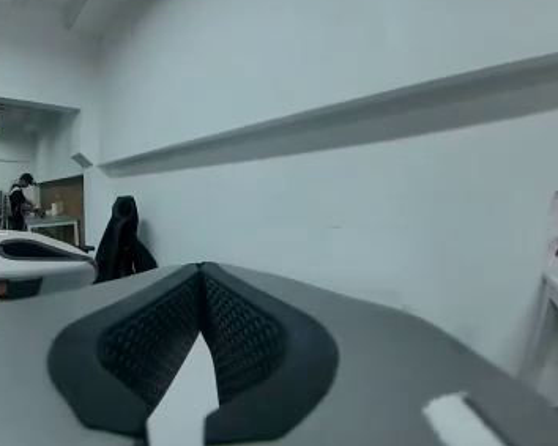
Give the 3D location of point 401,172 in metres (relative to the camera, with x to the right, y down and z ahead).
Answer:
(0.434, -0.155, 0.828)

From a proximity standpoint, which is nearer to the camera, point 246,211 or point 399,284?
point 399,284

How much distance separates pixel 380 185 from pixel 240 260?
0.723m

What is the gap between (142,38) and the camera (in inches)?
42.02

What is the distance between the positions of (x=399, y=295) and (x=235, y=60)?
1.150 metres

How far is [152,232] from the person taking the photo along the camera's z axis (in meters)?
1.508

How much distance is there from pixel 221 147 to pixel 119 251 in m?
0.881

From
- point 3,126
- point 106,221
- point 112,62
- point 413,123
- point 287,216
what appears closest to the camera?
point 413,123

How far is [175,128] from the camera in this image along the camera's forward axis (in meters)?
1.078

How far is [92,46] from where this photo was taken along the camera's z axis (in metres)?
1.267

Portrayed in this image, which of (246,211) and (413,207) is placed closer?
(413,207)

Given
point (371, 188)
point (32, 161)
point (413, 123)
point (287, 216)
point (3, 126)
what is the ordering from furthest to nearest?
point (32, 161) → point (3, 126) → point (287, 216) → point (371, 188) → point (413, 123)

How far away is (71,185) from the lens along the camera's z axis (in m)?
2.044

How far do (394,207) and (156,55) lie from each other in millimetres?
1460

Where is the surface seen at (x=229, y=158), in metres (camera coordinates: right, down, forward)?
(-0.236, -0.311, 1.117)

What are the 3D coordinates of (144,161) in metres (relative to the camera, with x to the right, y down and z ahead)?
(-0.913, -0.388, 1.412)

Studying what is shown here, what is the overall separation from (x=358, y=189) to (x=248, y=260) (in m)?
0.604

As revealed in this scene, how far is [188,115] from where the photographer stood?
102.4 cm

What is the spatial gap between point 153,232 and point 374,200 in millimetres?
1339

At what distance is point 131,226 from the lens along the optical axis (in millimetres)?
1296

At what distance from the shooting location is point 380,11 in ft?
1.928

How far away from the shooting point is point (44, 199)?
2671 millimetres

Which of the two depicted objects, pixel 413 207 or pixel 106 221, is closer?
pixel 413 207
